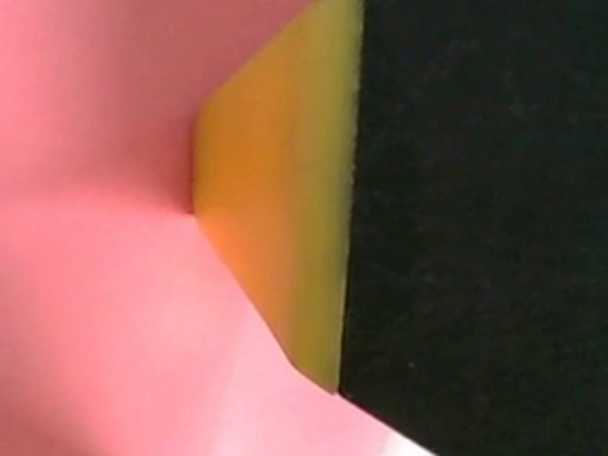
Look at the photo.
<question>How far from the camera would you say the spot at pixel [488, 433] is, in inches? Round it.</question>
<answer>3 in</answer>
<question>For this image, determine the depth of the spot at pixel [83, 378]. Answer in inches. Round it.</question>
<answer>4 in</answer>
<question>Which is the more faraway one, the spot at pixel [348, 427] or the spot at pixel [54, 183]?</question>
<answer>the spot at pixel [348, 427]</answer>
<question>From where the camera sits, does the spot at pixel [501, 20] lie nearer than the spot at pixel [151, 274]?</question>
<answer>yep</answer>
